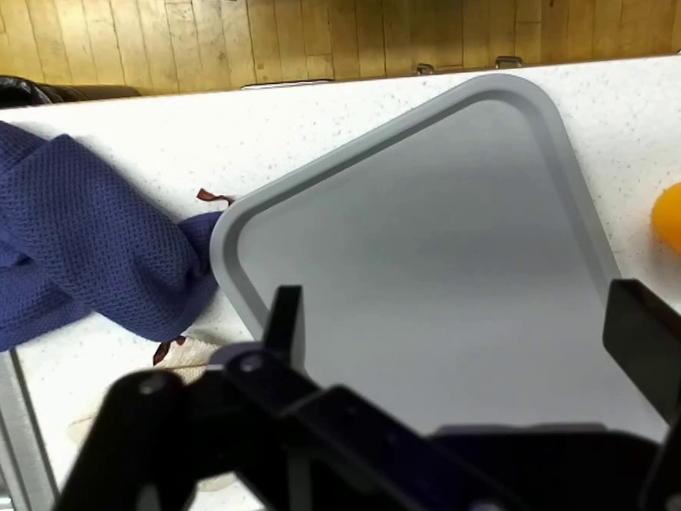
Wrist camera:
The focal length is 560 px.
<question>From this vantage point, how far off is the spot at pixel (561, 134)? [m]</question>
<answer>0.434</answer>
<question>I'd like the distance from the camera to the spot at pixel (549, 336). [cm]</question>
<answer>51.1</answer>
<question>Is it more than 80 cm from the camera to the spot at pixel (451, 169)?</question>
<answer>No.</answer>
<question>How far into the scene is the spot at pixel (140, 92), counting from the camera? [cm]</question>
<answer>128.9</answer>
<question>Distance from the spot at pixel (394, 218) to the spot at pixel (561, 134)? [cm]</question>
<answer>14.7</answer>
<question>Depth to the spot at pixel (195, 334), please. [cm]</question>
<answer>50.7</answer>
